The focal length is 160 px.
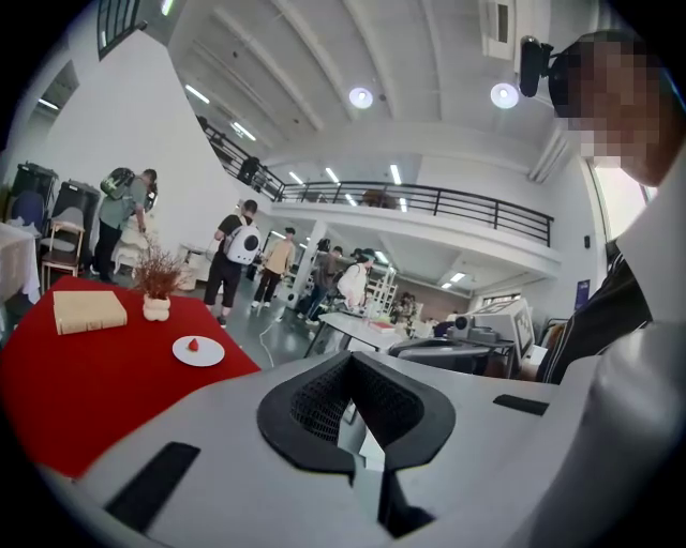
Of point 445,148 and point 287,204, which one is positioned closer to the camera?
point 445,148

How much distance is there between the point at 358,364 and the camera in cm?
9.8

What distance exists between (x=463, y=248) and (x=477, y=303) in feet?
14.132

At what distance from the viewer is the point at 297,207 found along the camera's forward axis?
4.315 meters

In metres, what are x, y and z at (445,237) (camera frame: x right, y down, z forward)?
(1.921, -0.718, 2.862)

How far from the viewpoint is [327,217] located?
3.910 metres

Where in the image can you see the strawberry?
(194, 343)

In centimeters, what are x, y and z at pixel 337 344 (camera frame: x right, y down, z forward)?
(-14.1, 99.2, 216.6)

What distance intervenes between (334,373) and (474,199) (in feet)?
13.859

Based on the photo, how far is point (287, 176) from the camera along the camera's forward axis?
5028mm

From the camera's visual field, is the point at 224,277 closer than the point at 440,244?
Yes

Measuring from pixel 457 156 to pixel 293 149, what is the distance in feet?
16.529

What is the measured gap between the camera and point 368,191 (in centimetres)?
394.5

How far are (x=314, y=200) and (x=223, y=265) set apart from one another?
3.651m

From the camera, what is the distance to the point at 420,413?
0.147ft

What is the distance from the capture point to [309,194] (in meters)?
4.595

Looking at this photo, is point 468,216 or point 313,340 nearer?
point 313,340

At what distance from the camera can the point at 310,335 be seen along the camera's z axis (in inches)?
105.36
